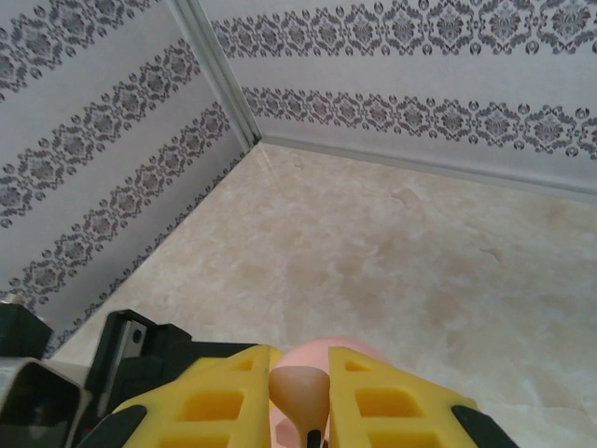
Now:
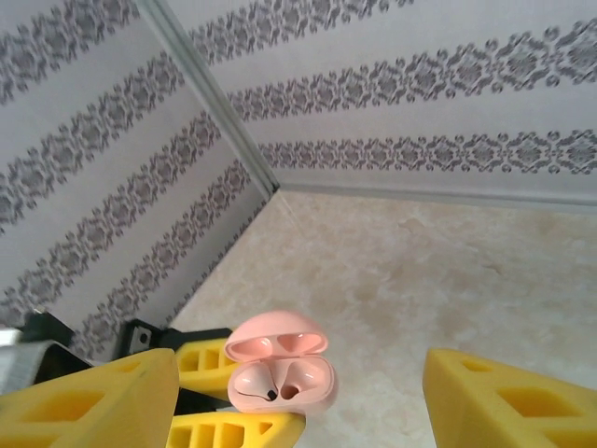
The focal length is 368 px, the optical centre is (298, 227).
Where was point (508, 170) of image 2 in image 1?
[521, 147]
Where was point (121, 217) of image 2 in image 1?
[75, 153]
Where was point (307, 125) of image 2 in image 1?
[301, 70]
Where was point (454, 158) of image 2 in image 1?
[463, 127]
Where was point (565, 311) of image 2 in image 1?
[567, 308]
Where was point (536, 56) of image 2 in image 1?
[590, 12]
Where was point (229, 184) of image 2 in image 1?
[206, 129]
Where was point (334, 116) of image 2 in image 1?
[334, 62]
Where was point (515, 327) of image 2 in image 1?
[511, 320]
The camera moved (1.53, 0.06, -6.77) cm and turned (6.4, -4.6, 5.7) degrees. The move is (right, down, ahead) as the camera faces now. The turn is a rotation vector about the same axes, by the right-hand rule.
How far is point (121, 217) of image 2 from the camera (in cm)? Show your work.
Match in image 1: (75, 153)
Lens distortion: small
Corrected for the turn = (75, 153) rotated by (-6.4, 4.6, -5.7) degrees = (112, 217)
Parallax in x = 112 - 121 = -9 px, too small to triangulate
Depth ~ 69.1 cm
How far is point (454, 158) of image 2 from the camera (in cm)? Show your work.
Match in image 1: (463, 127)
Lens distortion: small
Corrected for the turn = (463, 127) rotated by (-6.4, 4.6, -5.7) degrees = (486, 150)
Parallax in x = 486 - 454 = 32 px
Pixels from centre = 486 - 298 = 188 px
Depth = (focal length * move right - pixels from centre * move ahead) / parallax = (368 * 1.53 - 188 * (-6.77)) / 32 = (563.04 - (-1272.76)) / 32 = 1835.8 / 32 = 57.4 cm
